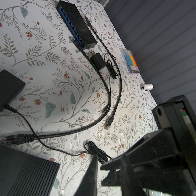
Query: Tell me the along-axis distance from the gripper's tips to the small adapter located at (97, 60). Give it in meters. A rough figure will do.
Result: 0.32 m along the approach axis.
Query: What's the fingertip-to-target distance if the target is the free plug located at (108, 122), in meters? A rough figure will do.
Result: Around 0.23 m to the free plug located at (108, 122).
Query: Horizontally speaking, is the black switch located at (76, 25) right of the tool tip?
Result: Nope
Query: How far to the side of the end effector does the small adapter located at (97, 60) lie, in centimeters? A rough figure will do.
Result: Something like 3 cm left.
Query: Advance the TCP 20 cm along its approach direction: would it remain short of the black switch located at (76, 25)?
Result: Yep
